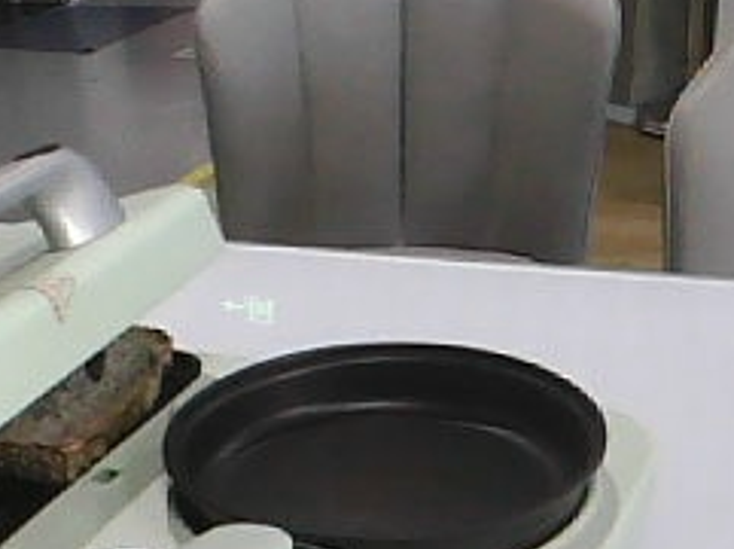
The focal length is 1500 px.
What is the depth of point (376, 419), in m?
0.614
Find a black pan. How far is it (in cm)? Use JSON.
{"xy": [409, 465], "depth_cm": 57.8}
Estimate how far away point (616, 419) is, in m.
0.599
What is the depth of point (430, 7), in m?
1.782
